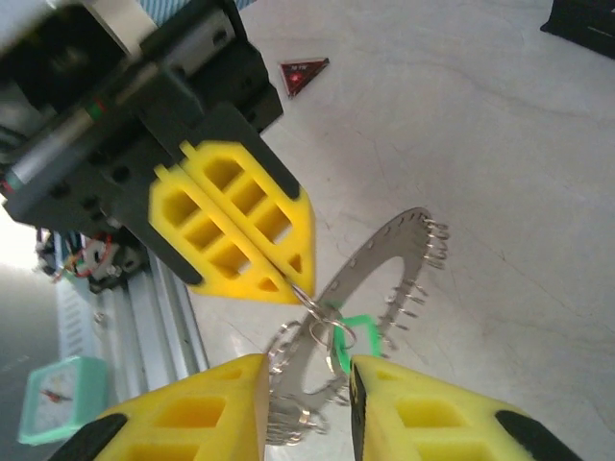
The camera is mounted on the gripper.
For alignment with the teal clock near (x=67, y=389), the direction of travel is left.
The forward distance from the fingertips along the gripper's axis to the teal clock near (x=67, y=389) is 16.2 cm.
